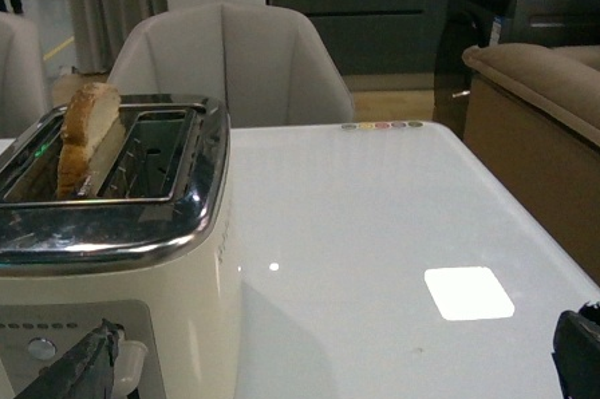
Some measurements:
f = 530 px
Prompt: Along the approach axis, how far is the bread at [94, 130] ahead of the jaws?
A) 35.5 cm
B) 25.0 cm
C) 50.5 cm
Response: B

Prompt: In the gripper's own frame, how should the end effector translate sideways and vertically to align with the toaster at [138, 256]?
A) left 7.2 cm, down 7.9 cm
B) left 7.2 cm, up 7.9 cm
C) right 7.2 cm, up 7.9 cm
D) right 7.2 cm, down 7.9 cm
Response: A

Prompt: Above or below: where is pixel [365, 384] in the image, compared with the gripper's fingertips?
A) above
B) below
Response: B

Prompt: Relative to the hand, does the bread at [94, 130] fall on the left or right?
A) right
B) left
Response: B

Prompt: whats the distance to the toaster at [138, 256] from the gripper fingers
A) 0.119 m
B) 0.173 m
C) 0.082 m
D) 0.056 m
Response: B

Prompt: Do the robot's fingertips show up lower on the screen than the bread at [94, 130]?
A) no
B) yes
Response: B

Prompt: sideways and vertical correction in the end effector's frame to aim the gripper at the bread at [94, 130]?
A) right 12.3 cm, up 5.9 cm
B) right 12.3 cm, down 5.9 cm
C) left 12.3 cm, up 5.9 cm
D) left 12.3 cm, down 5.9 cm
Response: D

